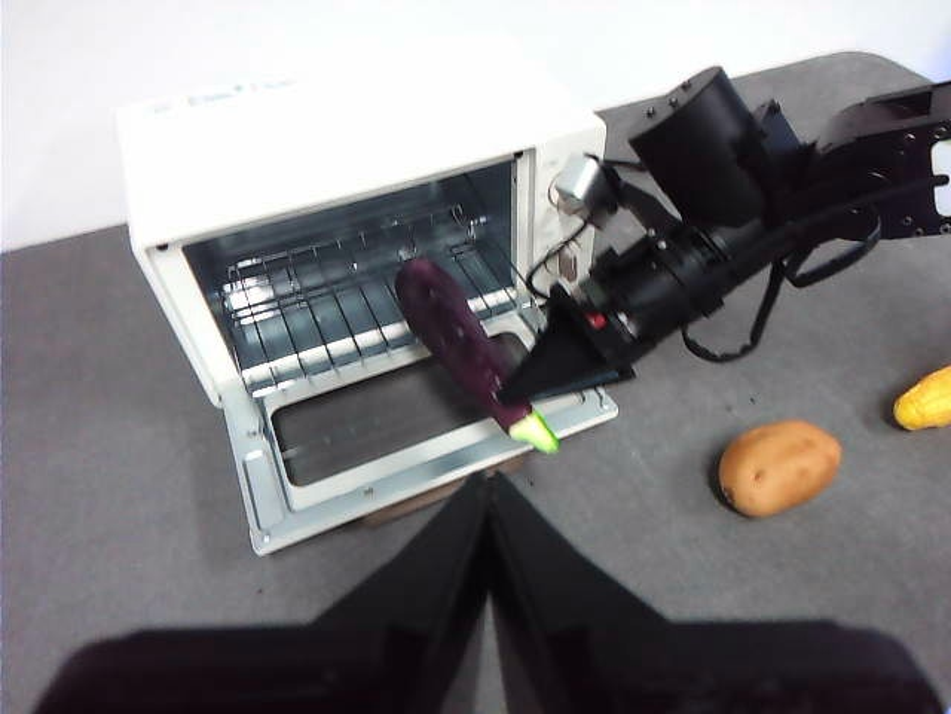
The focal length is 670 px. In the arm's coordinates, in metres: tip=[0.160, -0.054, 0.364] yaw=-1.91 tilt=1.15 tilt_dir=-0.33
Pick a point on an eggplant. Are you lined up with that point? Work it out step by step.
Eggplant: at (453, 339)
Where the gripper would land, going straight down: below the picture
Offset right in the picture ≈ -0.032 m
Offset up in the picture ≈ 0.302 m
Picture right, in the arm's axes = (cos(yaw), sin(yaw)) = (cos(-1.91), sin(-1.91)) = (-0.333, -0.943)
Picture up, in the arm's axes = (-sin(yaw), cos(yaw)) = (0.943, -0.333)
Move = offset right × picture right + offset up × picture up = -0.032 × (-0.333, -0.943) + 0.302 × (0.943, -0.333) = (0.295, -0.070) m
New position = tip + move = (0.160, -0.054) + (0.295, -0.070) = (0.455, -0.124) m
Distance to move = √(0.295² + (-0.070)²) = 0.303 m
Lined up (within 0.02 m)? 0.303 ≥ 0.02, so no
